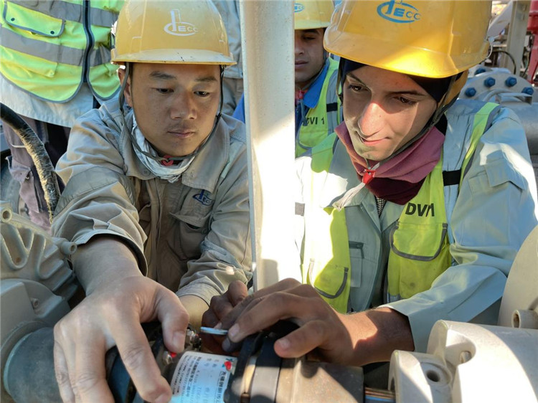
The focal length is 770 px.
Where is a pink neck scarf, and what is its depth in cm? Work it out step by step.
Position in the image: (398, 167)
Endpoints: (355, 170), (438, 160)
Apparent size = sqrt((438 - 355)^2 + (170 - 160)^2) = 84 px
Physical size: about 13.2 cm
Distance = focal length * physical size / apparent size = 770 * 13.2 / 84 = 121.0 cm
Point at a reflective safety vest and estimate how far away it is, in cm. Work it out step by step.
Position in the image: (404, 236)
Endpoints: (303, 278), (496, 106)
Apparent size = sqrt((496 - 303)^2 + (278 - 106)^2) = 259 px
Physical size: about 40.9 cm
Distance = focal length * physical size / apparent size = 770 * 40.9 / 259 = 121.6 cm
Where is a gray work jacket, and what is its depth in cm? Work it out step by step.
Position in the image: (158, 207)
Endpoints: (64, 155), (250, 249)
Apparent size = sqrt((250 - 64)^2 + (249 - 155)^2) = 208 px
Physical size: about 35.9 cm
Distance = focal length * physical size / apparent size = 770 * 35.9 / 208 = 132.9 cm
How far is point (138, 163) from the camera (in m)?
1.31
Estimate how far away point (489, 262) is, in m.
1.08
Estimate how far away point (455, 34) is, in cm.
116.5
